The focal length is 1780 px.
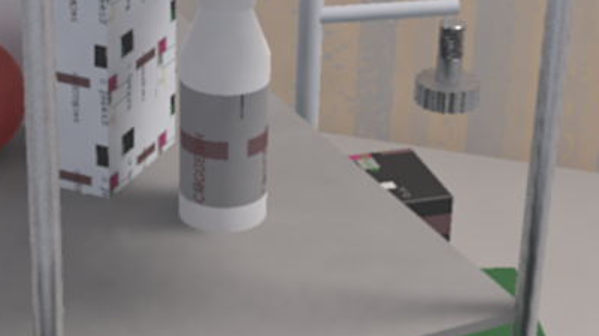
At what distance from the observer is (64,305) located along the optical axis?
0.890 meters

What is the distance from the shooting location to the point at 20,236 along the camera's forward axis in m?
0.950

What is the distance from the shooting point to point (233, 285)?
2.991ft

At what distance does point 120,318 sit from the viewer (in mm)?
880

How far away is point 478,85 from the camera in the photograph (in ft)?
4.247

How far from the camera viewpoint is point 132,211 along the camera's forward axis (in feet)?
3.215

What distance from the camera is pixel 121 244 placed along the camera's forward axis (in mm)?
947
